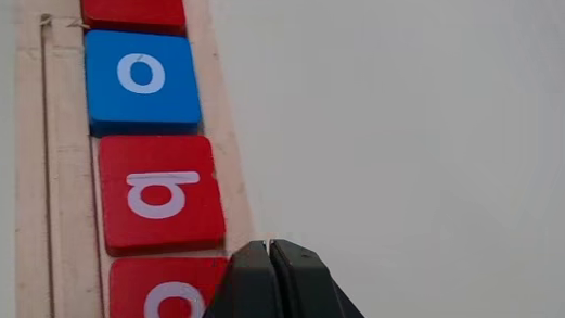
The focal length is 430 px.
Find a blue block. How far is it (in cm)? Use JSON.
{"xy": [141, 78], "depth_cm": 12.9}
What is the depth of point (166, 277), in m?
0.108
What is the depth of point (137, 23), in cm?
13.5
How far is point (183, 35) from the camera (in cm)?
14.2
